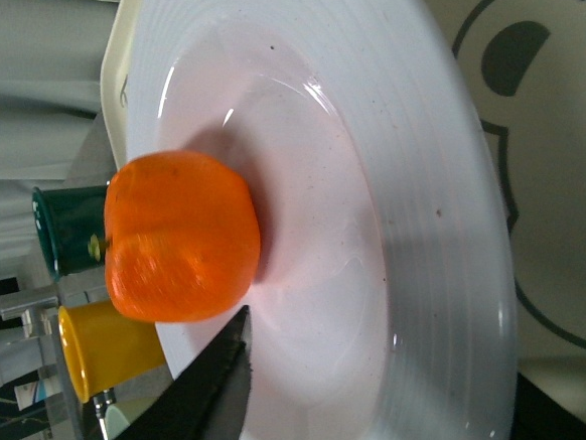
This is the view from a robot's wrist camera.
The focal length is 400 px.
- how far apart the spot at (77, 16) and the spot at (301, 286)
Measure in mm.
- 241 mm
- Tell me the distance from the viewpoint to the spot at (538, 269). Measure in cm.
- 9.6 cm
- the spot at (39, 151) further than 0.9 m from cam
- nope
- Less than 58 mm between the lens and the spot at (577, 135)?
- nope
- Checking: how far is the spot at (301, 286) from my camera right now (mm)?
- 157 mm
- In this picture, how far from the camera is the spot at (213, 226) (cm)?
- 15.0 cm
